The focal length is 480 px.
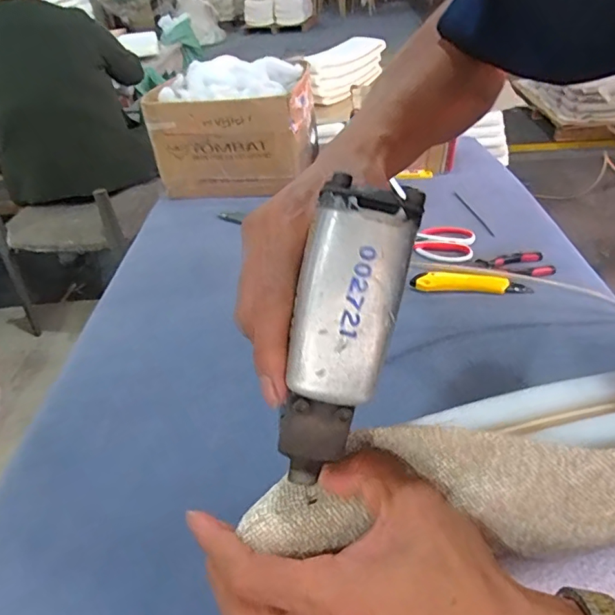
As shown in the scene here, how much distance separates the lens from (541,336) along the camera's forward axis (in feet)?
2.040

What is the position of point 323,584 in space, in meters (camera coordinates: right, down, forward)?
(0.007, 0.118, 0.207)

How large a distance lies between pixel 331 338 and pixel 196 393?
16.75 inches

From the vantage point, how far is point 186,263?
2.688ft

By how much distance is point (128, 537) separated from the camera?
17.64 inches

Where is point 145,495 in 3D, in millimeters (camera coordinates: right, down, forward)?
(-159, 185, 476)

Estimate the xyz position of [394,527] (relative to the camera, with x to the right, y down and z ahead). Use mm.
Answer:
(39, 98, 216)

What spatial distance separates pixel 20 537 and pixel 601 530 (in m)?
0.488

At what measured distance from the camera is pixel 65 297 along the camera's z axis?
7.265 ft

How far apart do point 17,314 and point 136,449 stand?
186.7cm

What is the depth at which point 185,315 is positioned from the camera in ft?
2.340

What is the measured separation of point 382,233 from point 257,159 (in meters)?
0.804

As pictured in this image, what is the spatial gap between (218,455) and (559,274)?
0.552m

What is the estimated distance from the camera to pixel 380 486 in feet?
0.736

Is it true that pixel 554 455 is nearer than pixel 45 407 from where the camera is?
Yes

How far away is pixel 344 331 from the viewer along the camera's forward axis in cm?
19.7

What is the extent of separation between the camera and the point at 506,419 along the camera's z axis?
10.97 inches

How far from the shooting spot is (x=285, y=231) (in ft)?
0.745

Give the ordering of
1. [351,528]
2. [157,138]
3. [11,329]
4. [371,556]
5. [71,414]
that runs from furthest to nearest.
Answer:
[11,329], [157,138], [71,414], [351,528], [371,556]

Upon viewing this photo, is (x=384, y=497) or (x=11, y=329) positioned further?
(x=11, y=329)

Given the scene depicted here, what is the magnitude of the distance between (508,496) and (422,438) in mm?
45

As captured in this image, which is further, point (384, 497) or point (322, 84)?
point (322, 84)

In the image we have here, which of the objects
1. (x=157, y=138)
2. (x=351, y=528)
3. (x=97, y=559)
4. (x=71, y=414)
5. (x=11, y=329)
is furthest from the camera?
(x=11, y=329)
